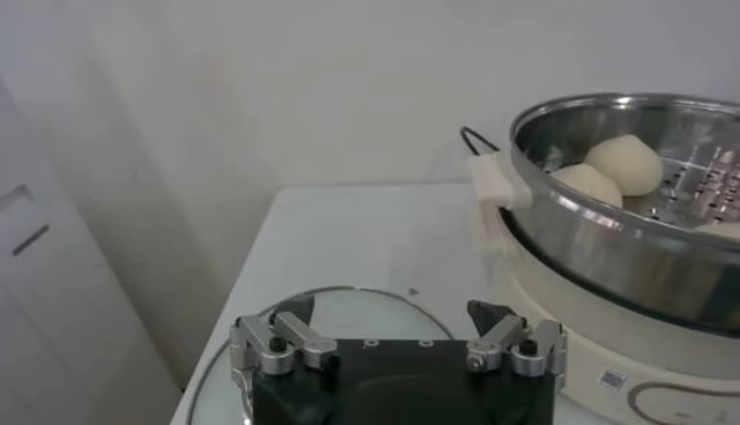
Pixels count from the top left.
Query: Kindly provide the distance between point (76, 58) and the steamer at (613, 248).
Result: About 77.9 centimeters.
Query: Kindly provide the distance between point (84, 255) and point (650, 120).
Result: About 83.2 centimeters.
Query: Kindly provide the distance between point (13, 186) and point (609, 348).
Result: About 73.0 centimeters.
